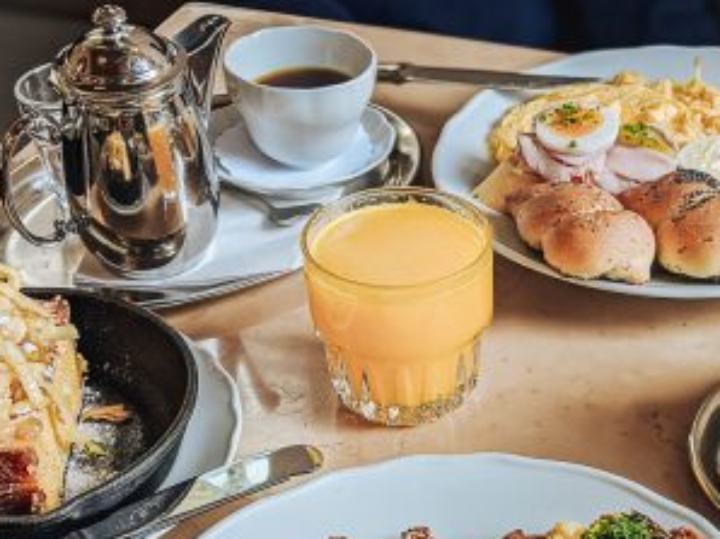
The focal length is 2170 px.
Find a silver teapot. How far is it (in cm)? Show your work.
Position in the image: (129, 146)
Edges: (114, 269), (138, 27)
Apparent size = √((138 - 114)² + (269 - 27)²) = 243 px
Actual size ≈ 12.1 cm
Distance = focal length × actual size / apparent size = 2170 × 12.1 / 243 = 108.1 cm
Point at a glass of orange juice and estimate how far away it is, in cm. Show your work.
Position in the image: (399, 300)
Edges: (392, 187), (407, 424)
Apparent size = √((407 - 392)² + (424 - 187)²) = 237 px
Actual size ≈ 11.3 cm
Distance = focal length × actual size / apparent size = 2170 × 11.3 / 237 = 103.5 cm
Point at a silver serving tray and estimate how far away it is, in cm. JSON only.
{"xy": [71, 252], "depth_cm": 115.5}
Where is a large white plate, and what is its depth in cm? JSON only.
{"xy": [716, 71], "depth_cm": 130.1}
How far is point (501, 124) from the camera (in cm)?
122.7
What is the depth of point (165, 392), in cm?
101.9
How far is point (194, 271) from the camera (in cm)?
112.1
